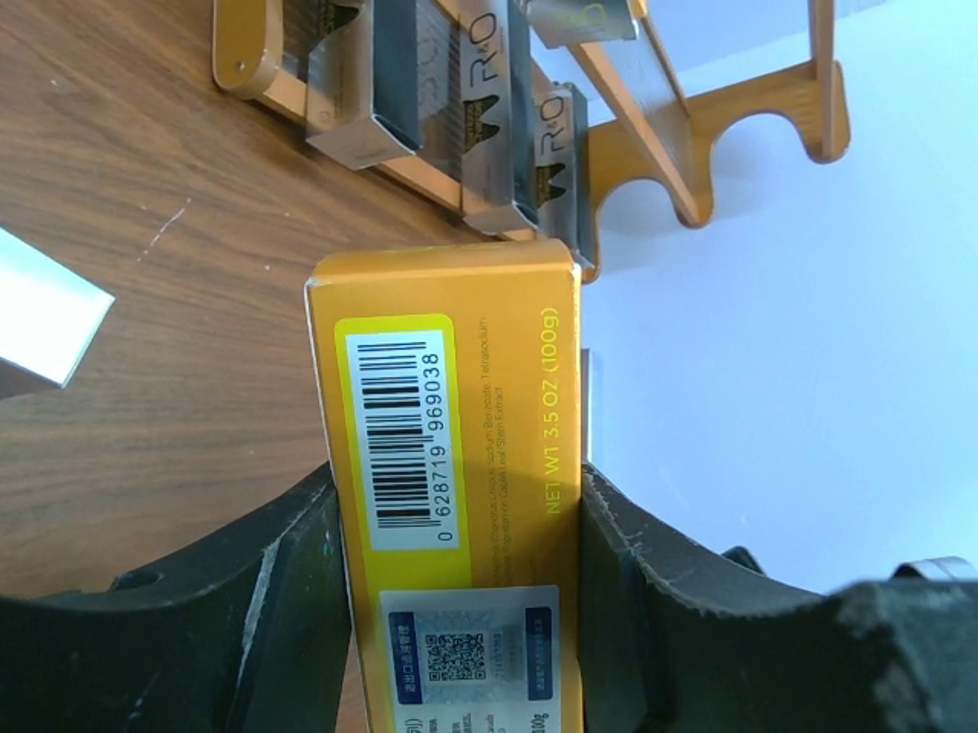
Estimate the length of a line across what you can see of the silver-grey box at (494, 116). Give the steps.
True size: about 5.7 cm
Endpoints: (465, 117), (534, 115)
Size in the image = sqrt((534 - 465)^2 + (117 - 115)^2) = 69 px
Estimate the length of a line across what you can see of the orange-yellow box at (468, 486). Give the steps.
True size: about 4.6 cm
Endpoints: (338, 487), (579, 486)
Size in the image = sqrt((579 - 338)^2 + (487 - 486)^2) = 241 px
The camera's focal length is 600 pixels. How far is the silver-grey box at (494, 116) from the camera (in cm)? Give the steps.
Distance from the camera = focal length * true size / size in the image = 600 * 5.7 / 69 = 49.6 cm
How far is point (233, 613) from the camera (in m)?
0.072
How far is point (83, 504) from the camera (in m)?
0.235
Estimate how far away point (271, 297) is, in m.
0.327
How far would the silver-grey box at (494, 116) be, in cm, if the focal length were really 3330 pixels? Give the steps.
Distance from the camera = focal length * true size / size in the image = 3330 * 5.7 / 69 = 275.1 cm
